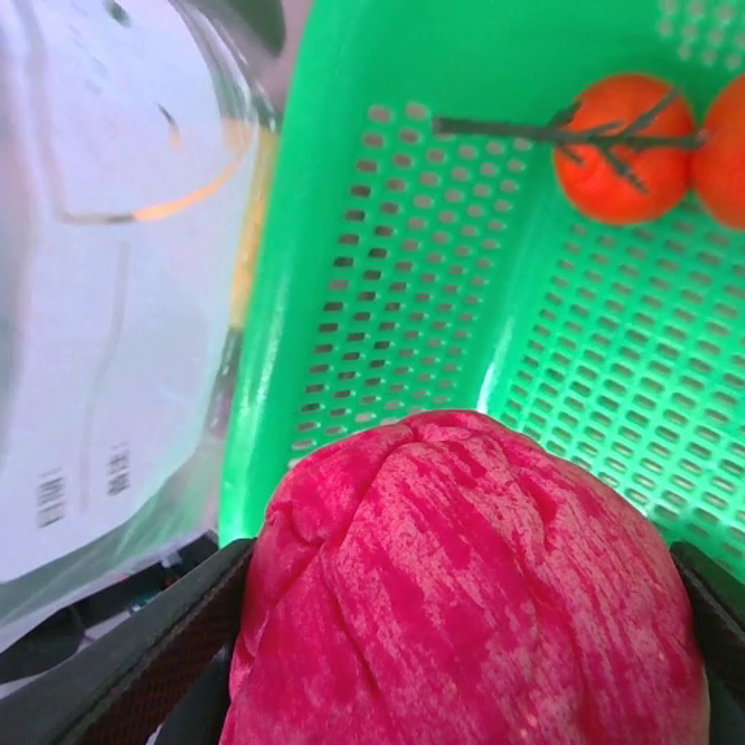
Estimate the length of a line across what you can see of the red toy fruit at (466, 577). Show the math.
Physical size ≈ 6.0 cm
Edge pixels: (247, 577), (680, 577)
Size in pixels = 680 - 247 = 433 px
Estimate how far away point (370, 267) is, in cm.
19.3
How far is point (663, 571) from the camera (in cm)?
8.3
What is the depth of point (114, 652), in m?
0.064
